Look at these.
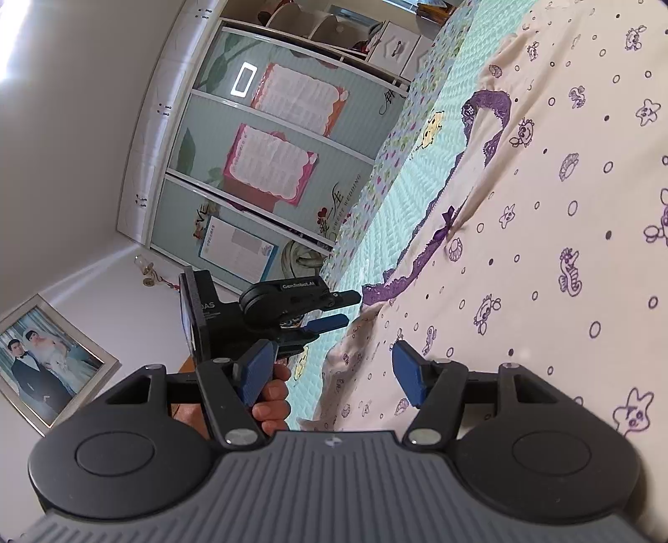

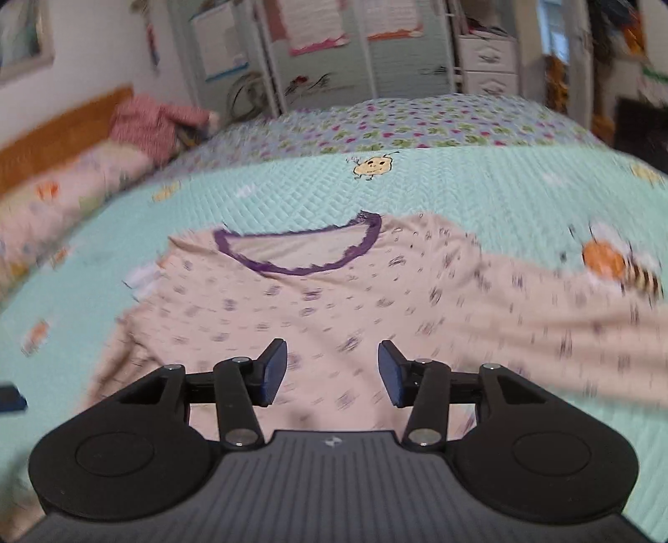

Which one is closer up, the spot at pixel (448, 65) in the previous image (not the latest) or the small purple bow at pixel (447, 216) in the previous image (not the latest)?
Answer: Of the small purple bow at pixel (447, 216) in the previous image (not the latest) and the spot at pixel (448, 65) in the previous image (not the latest), the one nearer the lens is the small purple bow at pixel (447, 216) in the previous image (not the latest).
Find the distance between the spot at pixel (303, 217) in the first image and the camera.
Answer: The spot at pixel (303, 217) in the first image lies at roughly 2.23 meters from the camera.
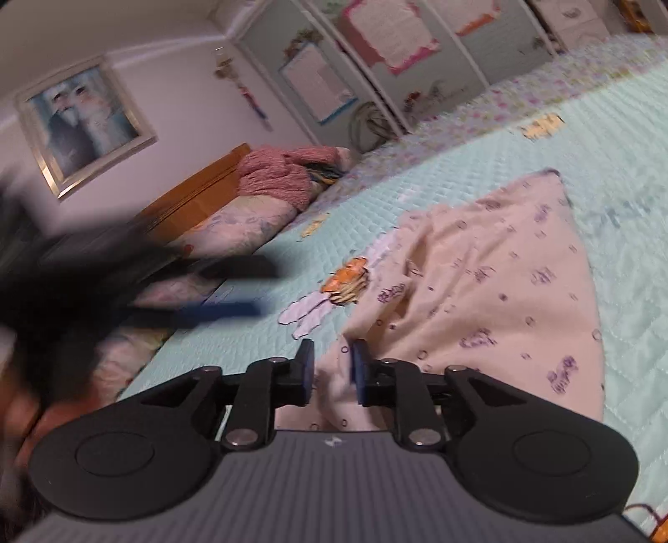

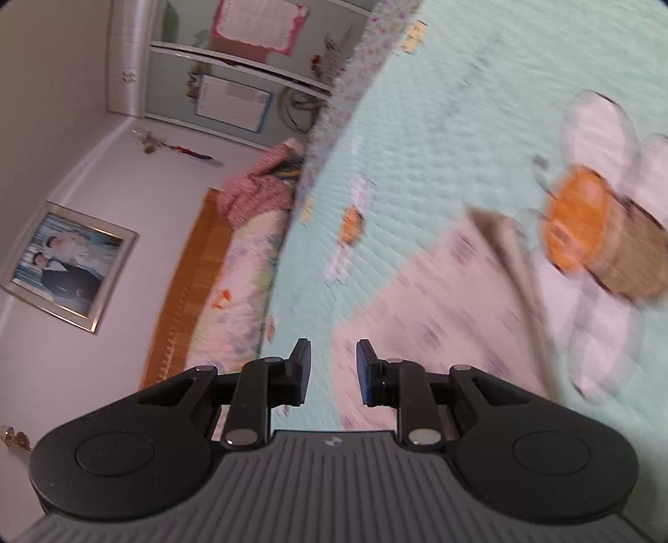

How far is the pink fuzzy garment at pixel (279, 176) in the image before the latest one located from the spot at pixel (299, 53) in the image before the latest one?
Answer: The estimated distance from the spot at pixel (299, 53) in the image before the latest one to the pink fuzzy garment at pixel (279, 176) in the image before the latest one is 1.48 meters.
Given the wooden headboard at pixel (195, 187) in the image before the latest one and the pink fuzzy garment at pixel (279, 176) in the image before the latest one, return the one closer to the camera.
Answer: Between the wooden headboard at pixel (195, 187) in the image before the latest one and the pink fuzzy garment at pixel (279, 176) in the image before the latest one, the one more in the foreground is the pink fuzzy garment.
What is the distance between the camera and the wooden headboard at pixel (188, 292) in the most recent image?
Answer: From the lens, the wooden headboard at pixel (188, 292) in the most recent image is about 1.56 meters away.
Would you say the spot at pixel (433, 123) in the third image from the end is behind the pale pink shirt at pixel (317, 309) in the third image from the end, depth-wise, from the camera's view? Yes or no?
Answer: Yes.
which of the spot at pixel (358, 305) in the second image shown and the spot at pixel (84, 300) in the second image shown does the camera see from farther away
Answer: Of the two, the spot at pixel (358, 305) in the second image shown and the spot at pixel (84, 300) in the second image shown, the farther is the spot at pixel (84, 300) in the second image shown.
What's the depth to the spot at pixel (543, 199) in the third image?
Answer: The camera is separated from the spot at pixel (543, 199) in the third image by 0.20 meters.
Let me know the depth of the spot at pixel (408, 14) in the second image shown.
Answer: The distance between the lens and the spot at pixel (408, 14) in the second image shown is 1.45 meters.
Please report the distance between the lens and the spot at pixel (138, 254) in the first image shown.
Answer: Seen from the camera, the spot at pixel (138, 254) in the first image shown lies at a depth of 2.34 meters.
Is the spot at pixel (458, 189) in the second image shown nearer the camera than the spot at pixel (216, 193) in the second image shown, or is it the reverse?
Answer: For the spot at pixel (458, 189) in the second image shown versus the spot at pixel (216, 193) in the second image shown, closer to the camera is the spot at pixel (458, 189) in the second image shown.
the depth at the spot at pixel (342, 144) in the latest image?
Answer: Looking through the camera, the spot at pixel (342, 144) in the latest image is about 0.71 meters away.
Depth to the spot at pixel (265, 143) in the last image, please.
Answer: The spot at pixel (265, 143) in the last image lies at roughly 2.49 meters from the camera.
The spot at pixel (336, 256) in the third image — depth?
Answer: From where the picture was taken, the spot at pixel (336, 256) in the third image is about 0.47 meters away.
